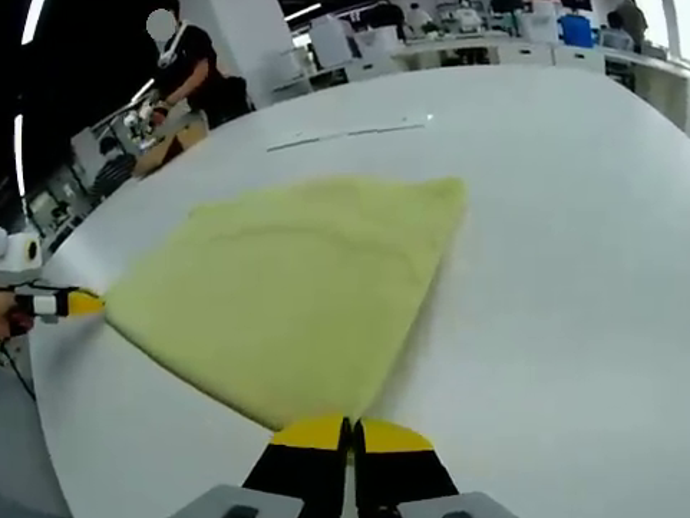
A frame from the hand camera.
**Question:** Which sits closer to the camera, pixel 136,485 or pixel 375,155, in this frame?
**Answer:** pixel 136,485

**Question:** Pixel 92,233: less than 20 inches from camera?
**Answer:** no

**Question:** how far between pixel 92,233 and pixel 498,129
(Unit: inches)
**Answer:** 44.5 inches

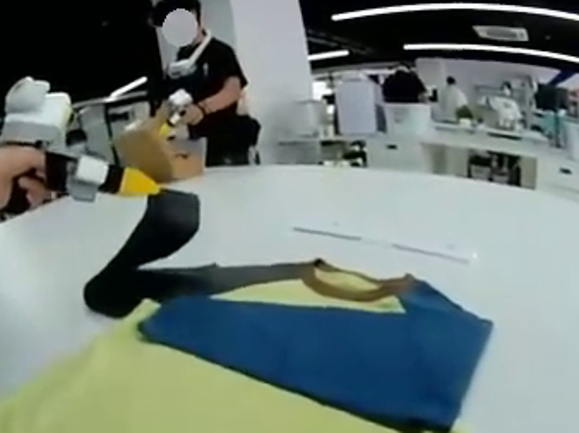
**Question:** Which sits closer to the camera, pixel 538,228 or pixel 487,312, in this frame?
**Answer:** pixel 487,312

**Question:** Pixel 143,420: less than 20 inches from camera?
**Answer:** yes

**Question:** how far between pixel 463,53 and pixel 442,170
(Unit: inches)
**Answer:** 182.7 inches

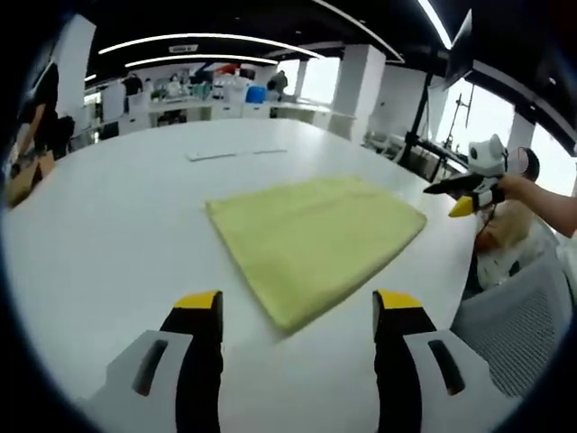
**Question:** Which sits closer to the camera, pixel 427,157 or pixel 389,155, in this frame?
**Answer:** pixel 427,157

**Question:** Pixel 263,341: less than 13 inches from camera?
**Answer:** yes

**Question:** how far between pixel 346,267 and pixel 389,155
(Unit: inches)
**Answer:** 107.3 inches

